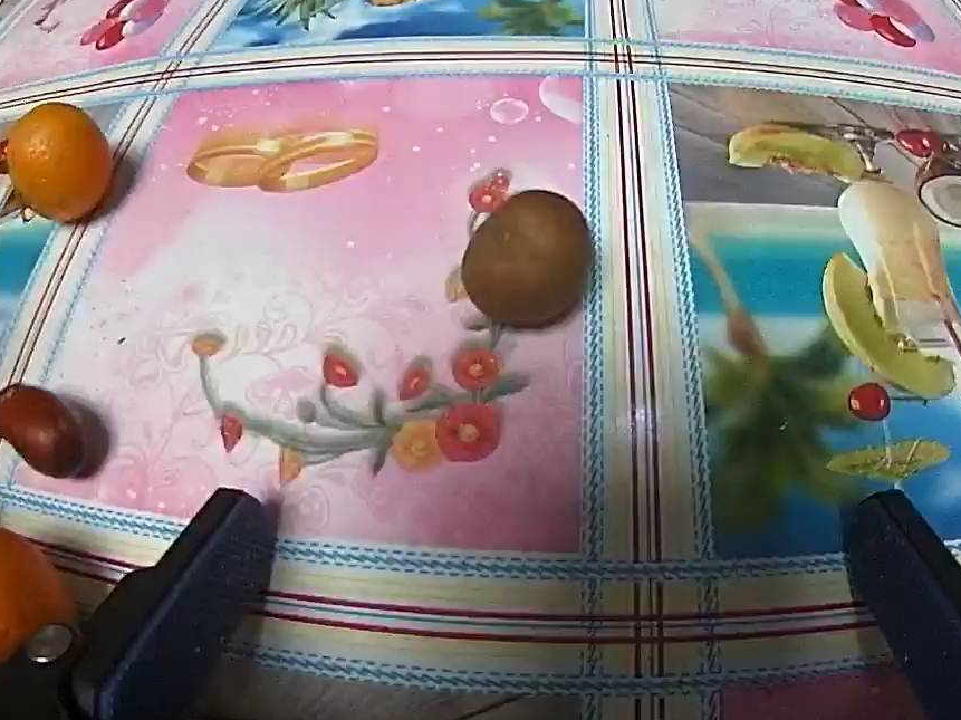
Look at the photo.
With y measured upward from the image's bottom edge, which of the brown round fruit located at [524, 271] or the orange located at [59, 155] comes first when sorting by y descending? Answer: the orange
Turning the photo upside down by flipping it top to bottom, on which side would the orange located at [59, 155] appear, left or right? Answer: left
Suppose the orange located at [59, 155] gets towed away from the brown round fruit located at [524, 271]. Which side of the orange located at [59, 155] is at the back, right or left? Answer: right
